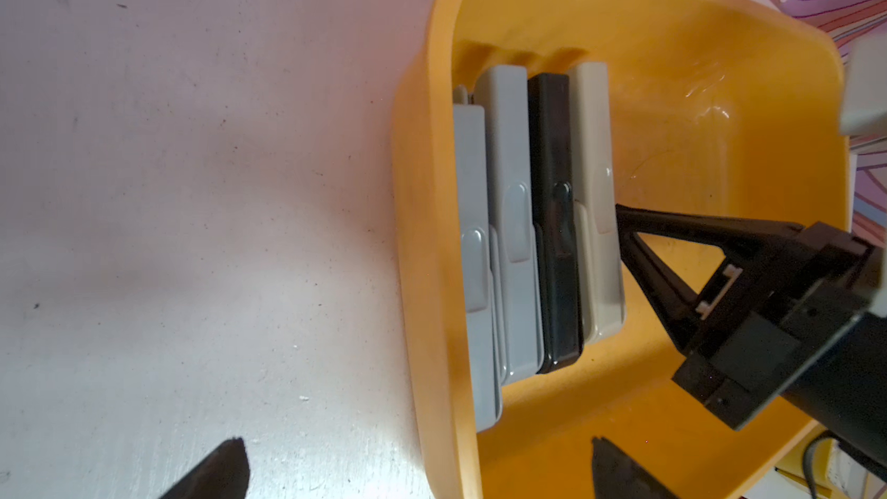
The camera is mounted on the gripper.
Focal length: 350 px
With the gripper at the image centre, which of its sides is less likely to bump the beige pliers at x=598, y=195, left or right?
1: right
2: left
2
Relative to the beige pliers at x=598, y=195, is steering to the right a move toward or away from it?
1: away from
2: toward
2
